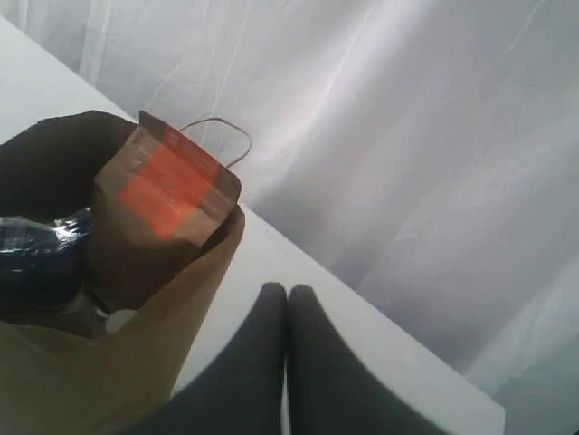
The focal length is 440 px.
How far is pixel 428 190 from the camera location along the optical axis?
0.733 metres

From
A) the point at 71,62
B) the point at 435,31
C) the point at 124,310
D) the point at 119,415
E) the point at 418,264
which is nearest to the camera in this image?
the point at 119,415

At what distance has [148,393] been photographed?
35.8 cm

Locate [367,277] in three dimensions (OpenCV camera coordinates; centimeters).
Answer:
(15.0, 15.2, 84.4)

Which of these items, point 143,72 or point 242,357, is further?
point 143,72

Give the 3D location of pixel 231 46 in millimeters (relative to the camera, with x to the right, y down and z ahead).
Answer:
(-104, -271, 807)

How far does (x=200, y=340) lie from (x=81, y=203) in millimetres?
241

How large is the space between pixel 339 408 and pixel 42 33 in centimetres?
117.4

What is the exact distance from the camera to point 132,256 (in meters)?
0.396

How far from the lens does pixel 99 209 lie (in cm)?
41.1

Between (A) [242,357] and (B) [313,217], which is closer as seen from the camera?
(A) [242,357]

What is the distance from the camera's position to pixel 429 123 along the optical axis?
0.696 m

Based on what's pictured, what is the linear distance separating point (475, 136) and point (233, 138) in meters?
0.440

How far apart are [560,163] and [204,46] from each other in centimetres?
61.9

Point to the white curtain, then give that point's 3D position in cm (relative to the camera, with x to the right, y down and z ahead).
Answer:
(407, 136), at (19.1, -9.8, 71.8)

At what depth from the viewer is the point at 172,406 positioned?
0.065m

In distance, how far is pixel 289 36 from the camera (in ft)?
2.462

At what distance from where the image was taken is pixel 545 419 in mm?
767
